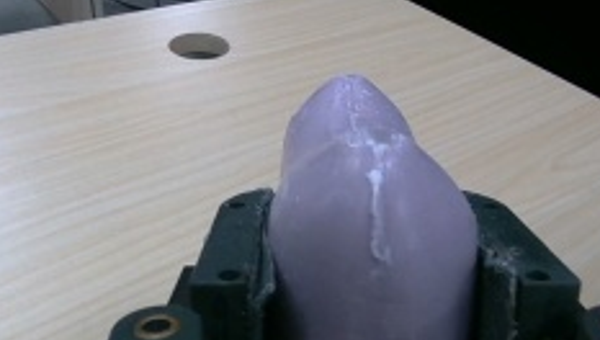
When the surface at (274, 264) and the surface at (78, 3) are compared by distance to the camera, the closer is the surface at (274, 264).
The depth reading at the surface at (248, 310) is 74 millimeters.
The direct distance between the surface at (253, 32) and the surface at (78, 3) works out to 1599 millimeters.
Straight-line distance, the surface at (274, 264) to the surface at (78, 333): 193 millimeters.
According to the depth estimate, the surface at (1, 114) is 372 millimeters from the camera.
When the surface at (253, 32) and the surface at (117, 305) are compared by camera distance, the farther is the surface at (253, 32).
